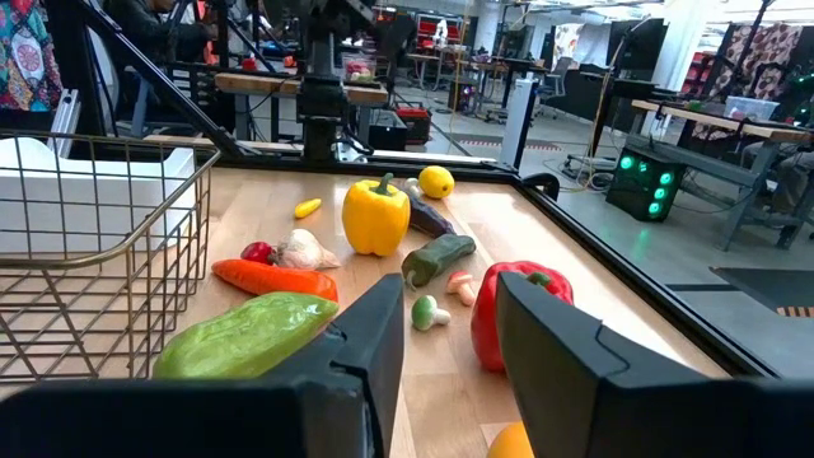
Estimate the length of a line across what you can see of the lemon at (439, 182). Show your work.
Real size ≈ 5.8 cm
Opposite edges: (419, 182), (454, 182)
Size in pixels = 454 - 419 = 35 px
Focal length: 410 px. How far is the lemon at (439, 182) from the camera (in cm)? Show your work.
Distance = focal length * real size / size in pixels = 410 * 5.8 / 35 = 67.9 cm
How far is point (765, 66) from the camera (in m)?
2.271
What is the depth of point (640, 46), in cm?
236.4
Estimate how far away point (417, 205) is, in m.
0.554
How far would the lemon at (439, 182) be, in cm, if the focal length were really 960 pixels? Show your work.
Distance = focal length * real size / size in pixels = 960 * 5.8 / 35 = 159.1 cm
